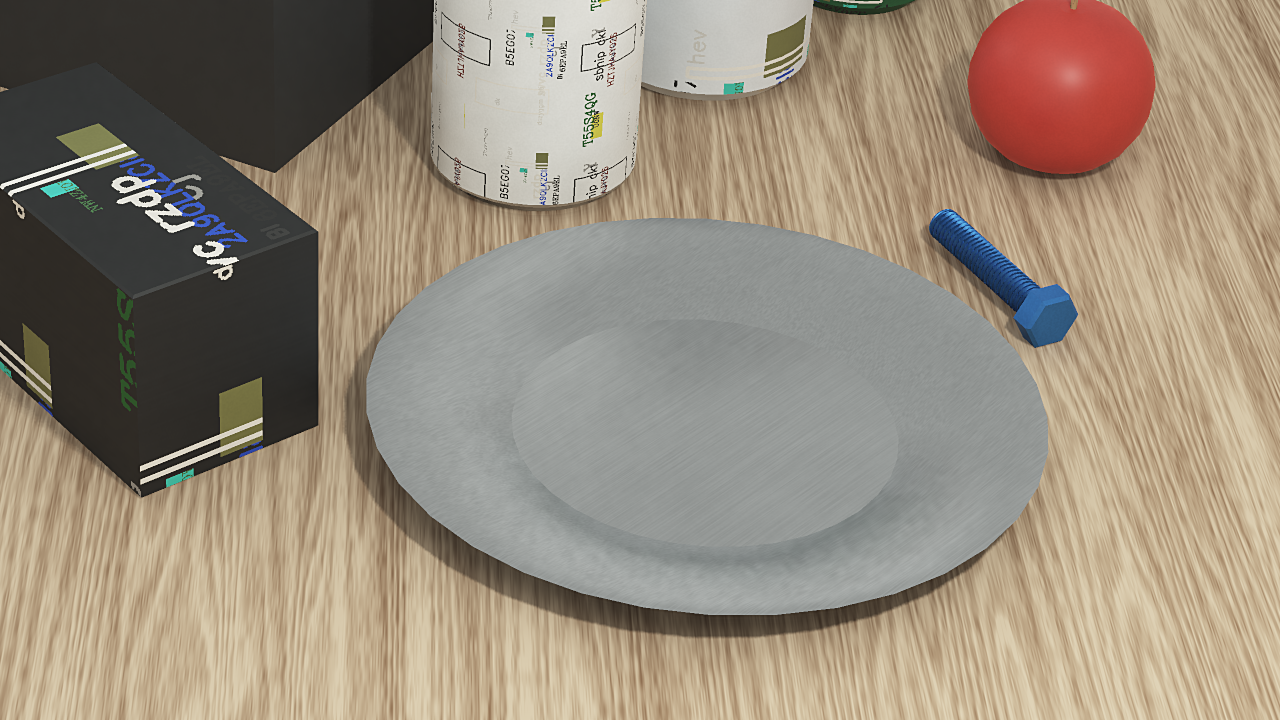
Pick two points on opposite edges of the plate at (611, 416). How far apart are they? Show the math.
Physical size ≈ 21.3 cm
Edges: (368, 416), (1046, 416)
Apparent size = 1046 − 368 = 678 px
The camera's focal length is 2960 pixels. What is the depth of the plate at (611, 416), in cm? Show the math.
Distance from the camera = focal length × physical size ÷ apparent size = 2960 × 21.3 ÷ 678 = 93.0 cm
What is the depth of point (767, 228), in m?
1.016
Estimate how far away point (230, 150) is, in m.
1.059
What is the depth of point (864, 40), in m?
1.165
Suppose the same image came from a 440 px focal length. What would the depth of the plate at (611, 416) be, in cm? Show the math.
Distance from the camera = focal length × physical size ÷ apparent size = 440 × 21.3 ÷ 678 = 13.8 cm
